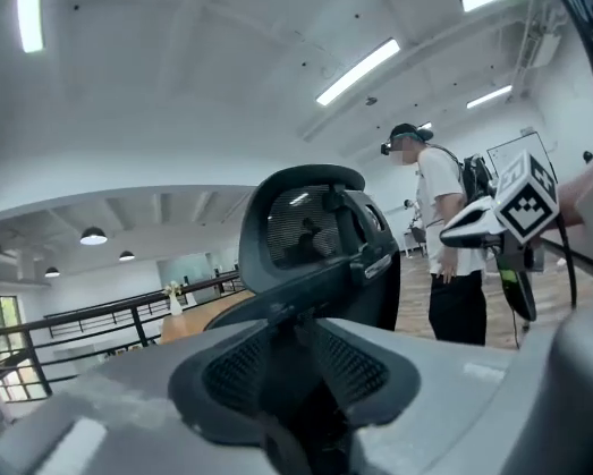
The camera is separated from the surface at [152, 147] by 5 feet.
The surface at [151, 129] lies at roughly 5 feet from the camera.
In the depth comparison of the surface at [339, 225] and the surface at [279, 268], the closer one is the surface at [279, 268].
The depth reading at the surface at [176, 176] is 5 feet.
